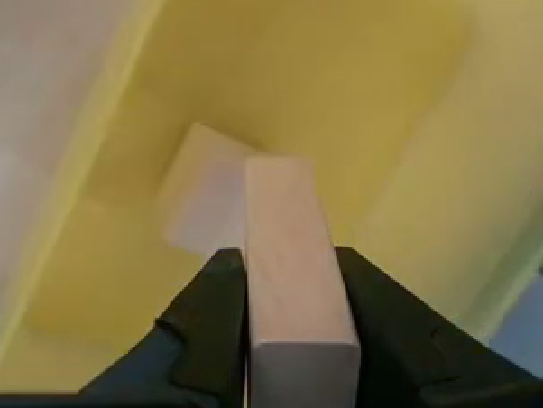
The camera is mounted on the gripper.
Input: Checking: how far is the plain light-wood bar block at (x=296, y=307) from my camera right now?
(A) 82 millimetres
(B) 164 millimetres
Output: A
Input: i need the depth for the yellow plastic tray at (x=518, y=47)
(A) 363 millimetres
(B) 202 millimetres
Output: B
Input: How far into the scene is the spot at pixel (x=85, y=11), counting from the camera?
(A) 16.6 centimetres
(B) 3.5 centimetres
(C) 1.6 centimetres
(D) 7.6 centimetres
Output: A
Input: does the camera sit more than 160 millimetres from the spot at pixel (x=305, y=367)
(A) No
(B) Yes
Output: A
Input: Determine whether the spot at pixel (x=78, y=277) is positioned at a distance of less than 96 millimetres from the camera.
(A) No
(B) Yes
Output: A
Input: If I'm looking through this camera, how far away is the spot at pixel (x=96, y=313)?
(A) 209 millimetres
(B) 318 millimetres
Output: A
